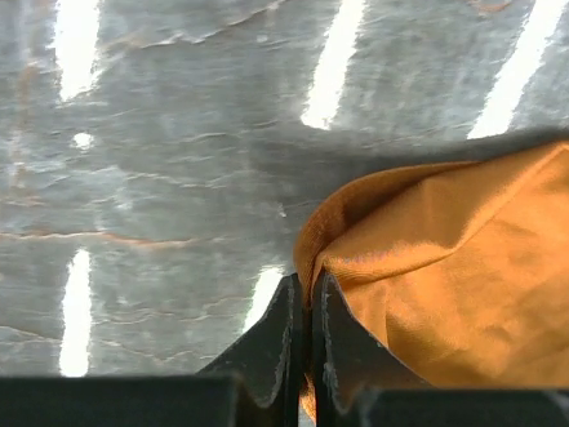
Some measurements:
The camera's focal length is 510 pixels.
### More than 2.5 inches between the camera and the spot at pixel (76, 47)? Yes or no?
yes

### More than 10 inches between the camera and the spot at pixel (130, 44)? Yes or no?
no

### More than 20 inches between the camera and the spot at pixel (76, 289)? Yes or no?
no

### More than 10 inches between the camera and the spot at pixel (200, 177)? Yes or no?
no

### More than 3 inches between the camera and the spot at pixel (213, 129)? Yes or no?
yes

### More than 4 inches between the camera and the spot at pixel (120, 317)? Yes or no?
yes

